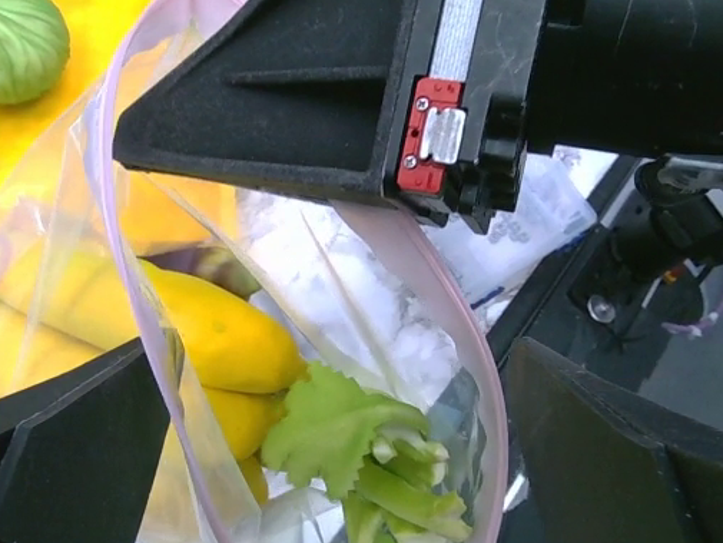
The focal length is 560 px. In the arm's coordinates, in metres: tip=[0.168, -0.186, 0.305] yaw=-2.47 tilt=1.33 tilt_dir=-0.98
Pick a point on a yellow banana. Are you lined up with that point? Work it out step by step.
Yellow banana: pixel (239, 350)
Spot straight below the gripper: (233, 474)
Gap right in the image ≈ -0.025 m
Gap up in the image ≈ 0.004 m
Image right, in the arm's axes = (cos(yaw), sin(yaw)) = (cos(-2.47), sin(-2.47)) = (-0.783, -0.622)
Image up, in the arm's axes = (-sin(yaw), cos(yaw)) = (0.622, -0.783)
Move = gap right × image right + gap up × image up = -0.025 × (-0.783, -0.622) + 0.004 × (0.622, -0.783) = (0.022, 0.012) m
Goal = tip + move = (0.168, -0.186) + (0.022, 0.012) = (0.190, -0.174) m
Distance to move = √(0.022² + 0.012²) = 0.025 m
Lined up (within 0.02 m)? 0.025 ≥ 0.02, so no
